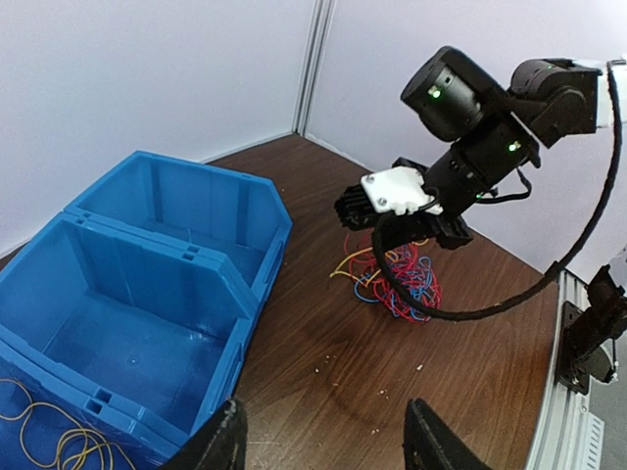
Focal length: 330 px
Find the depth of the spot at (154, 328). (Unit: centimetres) roughly 33.0 centimetres
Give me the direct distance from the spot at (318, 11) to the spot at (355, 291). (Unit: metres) roughly 0.638 metres
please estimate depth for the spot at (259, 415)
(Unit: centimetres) roughly 28.9 centimetres
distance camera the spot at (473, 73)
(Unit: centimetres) roughly 22.1 centimetres
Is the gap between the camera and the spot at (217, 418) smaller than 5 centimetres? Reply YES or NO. NO
